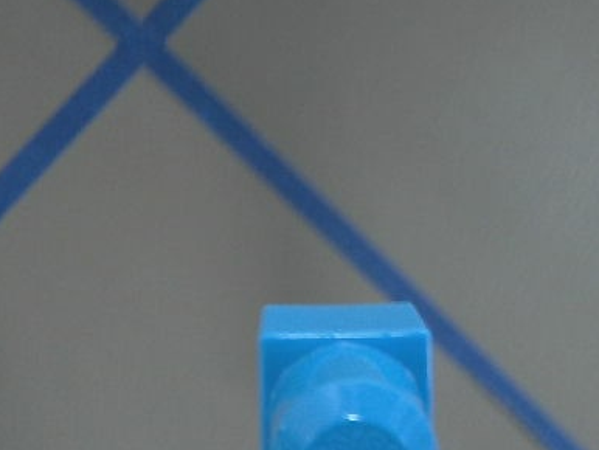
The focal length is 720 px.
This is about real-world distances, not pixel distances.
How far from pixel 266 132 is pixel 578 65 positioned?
118 mm

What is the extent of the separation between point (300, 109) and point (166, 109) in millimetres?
45

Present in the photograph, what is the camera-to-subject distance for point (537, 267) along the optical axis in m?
0.264

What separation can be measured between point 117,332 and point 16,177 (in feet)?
0.193

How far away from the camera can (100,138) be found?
232mm

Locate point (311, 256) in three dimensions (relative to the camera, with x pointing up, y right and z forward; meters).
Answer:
(-0.011, 0.004, 0.249)

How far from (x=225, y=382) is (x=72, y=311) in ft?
0.182

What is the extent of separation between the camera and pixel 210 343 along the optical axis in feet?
0.797

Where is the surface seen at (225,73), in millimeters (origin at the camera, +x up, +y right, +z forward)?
(51, -25, 240)

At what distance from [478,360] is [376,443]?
0.508 feet

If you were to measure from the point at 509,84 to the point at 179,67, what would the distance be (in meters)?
0.118

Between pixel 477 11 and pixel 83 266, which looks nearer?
pixel 83 266

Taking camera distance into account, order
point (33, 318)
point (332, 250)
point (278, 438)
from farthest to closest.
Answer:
point (332, 250), point (33, 318), point (278, 438)

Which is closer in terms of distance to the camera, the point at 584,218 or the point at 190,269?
the point at 190,269

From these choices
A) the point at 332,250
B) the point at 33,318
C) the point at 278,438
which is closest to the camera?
the point at 278,438

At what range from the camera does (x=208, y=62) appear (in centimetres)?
23.8

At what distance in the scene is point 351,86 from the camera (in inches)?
9.74

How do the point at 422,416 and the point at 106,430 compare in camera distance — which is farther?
the point at 106,430

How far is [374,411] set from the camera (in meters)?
0.118

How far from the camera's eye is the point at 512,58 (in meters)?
0.257

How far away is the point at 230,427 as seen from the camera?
0.246 metres

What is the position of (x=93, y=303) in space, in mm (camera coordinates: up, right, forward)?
(-25, -66, 233)

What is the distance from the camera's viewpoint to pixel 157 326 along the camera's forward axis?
23.8cm
